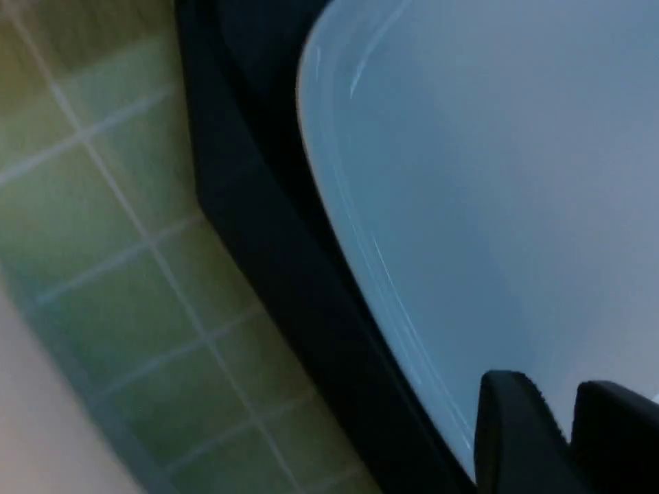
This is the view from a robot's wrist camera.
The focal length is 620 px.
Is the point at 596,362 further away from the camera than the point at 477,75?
yes
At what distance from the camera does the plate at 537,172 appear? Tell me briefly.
The plate at 537,172 sits about 23.1 centimeters away.
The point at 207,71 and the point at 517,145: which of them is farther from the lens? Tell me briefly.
The point at 517,145, it's more distant.
